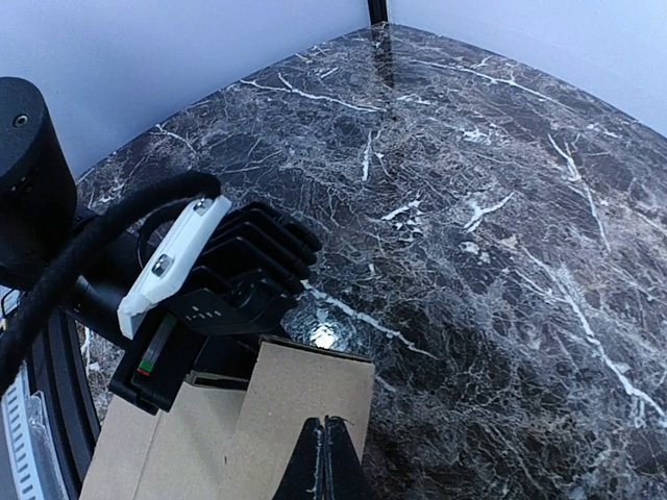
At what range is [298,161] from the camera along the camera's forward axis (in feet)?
1.239

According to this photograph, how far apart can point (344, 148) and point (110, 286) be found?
11.52 inches

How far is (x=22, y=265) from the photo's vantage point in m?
0.118

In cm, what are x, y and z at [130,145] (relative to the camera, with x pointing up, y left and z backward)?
(17.0, 30.9, -49.8)

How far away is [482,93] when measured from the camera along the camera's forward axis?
41.1 cm

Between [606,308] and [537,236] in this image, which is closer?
[606,308]

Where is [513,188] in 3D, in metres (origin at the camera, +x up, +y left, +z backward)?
(0.060, -0.180, -0.302)

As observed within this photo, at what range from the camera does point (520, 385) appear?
0.199 m

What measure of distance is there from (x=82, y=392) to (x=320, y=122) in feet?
1.279

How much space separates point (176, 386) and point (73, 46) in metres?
0.555

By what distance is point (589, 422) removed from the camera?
17.0 cm

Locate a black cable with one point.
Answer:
(94, 250)

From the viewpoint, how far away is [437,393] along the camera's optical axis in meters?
0.209

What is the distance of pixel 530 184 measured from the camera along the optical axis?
0.300m

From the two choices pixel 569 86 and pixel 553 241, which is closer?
pixel 553 241

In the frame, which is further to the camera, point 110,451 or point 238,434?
point 110,451

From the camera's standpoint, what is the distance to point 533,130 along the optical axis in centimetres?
35.1

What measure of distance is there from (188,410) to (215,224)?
180mm
